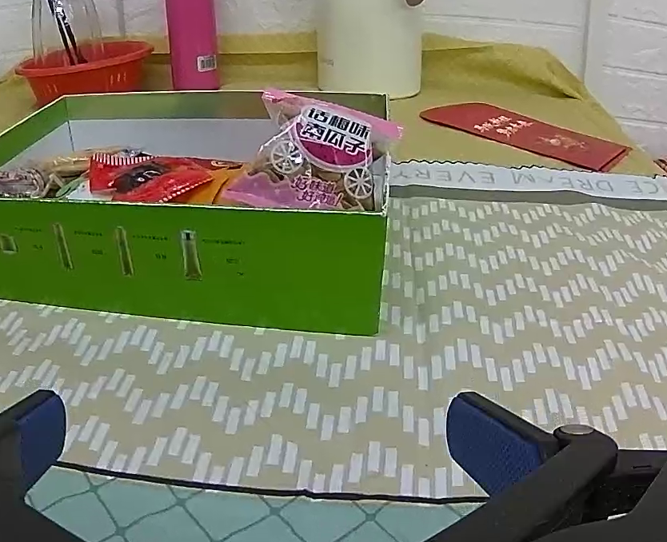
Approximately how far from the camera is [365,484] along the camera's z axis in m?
0.22

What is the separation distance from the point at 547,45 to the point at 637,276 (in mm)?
536

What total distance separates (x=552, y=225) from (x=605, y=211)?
58 mm

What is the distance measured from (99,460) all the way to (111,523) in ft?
0.11

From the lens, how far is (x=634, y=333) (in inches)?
11.93

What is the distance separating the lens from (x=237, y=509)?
0.21 meters

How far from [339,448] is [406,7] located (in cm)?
56.8

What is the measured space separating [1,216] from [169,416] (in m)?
0.15

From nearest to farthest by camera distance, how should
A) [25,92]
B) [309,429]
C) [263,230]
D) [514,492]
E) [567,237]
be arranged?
[514,492] < [309,429] < [263,230] < [567,237] < [25,92]

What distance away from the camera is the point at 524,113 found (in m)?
0.66

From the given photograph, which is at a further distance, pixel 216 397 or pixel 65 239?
pixel 65 239

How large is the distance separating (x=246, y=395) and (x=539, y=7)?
28.20 inches

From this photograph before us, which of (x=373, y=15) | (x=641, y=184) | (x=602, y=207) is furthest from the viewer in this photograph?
(x=373, y=15)

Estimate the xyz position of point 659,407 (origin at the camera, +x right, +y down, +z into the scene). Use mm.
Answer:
(159, 66, 253)

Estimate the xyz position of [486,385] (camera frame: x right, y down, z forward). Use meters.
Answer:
(0.073, 0.054, 0.271)

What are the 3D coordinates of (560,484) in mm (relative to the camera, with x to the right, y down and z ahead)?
(33, 30, 77)

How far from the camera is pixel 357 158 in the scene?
0.29 meters

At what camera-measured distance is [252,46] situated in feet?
2.56

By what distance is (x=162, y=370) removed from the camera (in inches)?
10.89

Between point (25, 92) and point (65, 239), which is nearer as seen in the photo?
point (65, 239)

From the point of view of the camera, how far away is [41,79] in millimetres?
641

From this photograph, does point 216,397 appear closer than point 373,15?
Yes

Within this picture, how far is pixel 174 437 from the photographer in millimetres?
241
